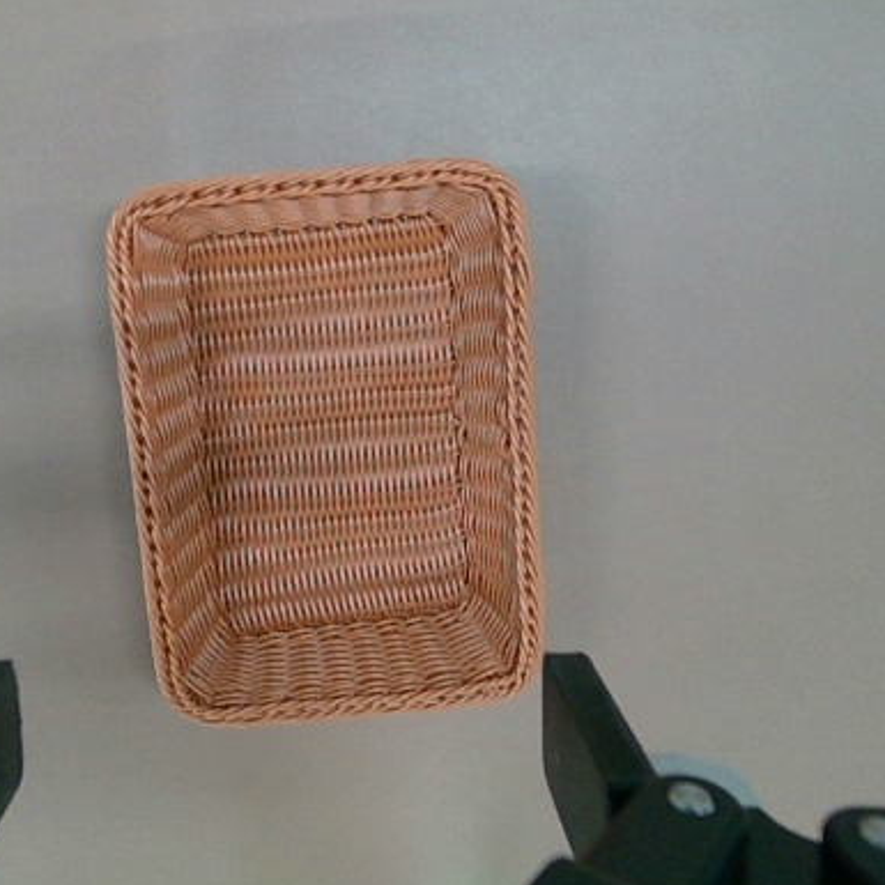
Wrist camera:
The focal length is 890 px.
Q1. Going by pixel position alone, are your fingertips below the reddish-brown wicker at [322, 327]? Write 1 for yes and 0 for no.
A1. 1

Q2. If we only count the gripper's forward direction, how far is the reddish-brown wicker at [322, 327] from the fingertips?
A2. 16.7 in

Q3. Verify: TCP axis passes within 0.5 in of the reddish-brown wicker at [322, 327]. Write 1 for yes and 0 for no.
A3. 0

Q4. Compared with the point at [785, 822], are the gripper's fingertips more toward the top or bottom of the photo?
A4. top

